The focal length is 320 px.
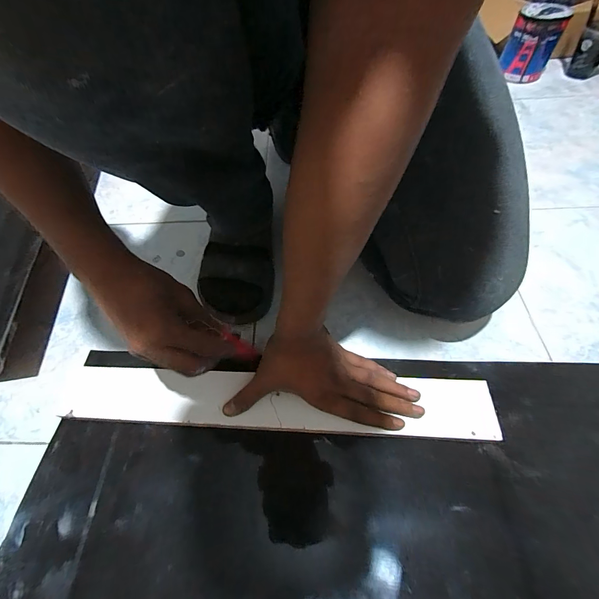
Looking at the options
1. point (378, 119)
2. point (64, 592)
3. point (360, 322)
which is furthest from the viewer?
point (360, 322)

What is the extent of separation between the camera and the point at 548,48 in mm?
843

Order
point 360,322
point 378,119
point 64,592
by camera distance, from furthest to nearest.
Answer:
1. point 360,322
2. point 64,592
3. point 378,119

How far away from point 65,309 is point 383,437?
515mm

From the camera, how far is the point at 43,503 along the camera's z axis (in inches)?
13.48

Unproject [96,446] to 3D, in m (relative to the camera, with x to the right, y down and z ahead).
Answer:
(-0.256, 0.184, 0.383)

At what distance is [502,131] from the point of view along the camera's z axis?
34.7 cm

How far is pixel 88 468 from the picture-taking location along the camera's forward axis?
370 millimetres

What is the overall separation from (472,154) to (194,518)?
48.0cm

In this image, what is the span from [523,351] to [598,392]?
8.5cm

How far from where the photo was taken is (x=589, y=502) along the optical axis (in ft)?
1.189

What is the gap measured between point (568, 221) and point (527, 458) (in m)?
0.430

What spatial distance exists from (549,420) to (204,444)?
16.17 inches

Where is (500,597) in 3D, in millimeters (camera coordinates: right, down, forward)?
(187, 281, 317)

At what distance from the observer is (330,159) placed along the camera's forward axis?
0.725 feet

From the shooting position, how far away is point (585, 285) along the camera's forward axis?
51.0cm

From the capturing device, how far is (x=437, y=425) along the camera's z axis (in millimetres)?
382

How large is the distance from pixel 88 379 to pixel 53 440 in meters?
0.081

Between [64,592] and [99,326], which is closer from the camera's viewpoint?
[64,592]

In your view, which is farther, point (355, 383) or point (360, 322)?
point (360, 322)

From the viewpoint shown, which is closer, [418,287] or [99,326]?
[418,287]

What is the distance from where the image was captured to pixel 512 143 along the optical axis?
0.355 meters

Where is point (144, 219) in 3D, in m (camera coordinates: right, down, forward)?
(-0.309, -0.158, 0.612)
